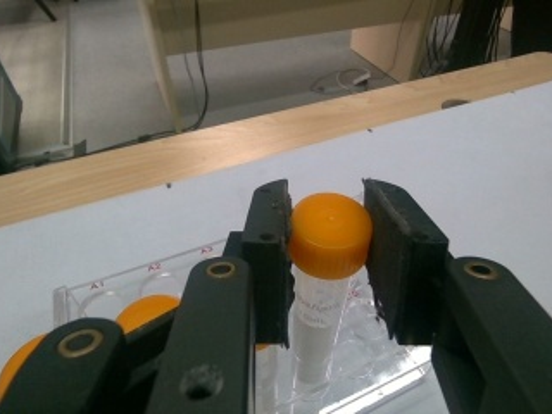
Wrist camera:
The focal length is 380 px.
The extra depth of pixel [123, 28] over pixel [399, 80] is 0.7 meters.
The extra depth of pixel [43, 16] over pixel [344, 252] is 2.7 meters.
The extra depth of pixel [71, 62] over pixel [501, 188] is 1.8 meters.
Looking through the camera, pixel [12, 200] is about 0.3 meters away.
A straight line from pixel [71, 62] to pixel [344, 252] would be 2.5 meters long.
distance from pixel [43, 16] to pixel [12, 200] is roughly 3.1 meters
